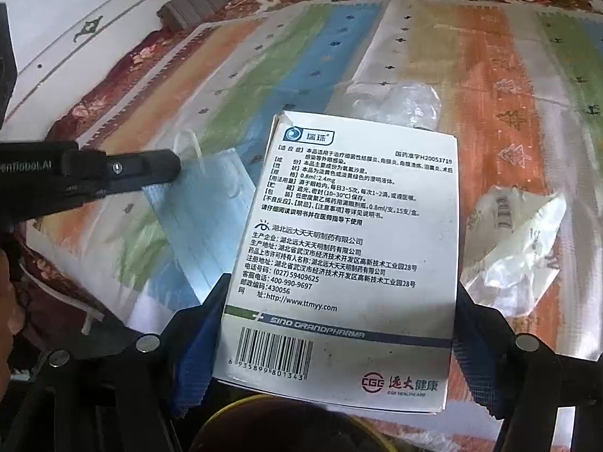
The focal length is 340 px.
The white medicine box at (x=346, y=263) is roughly 6.9 centimeters across.
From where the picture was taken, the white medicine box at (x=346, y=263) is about 10.0 centimeters away.
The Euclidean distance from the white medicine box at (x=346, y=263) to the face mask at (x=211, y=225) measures 9.4 centimeters.
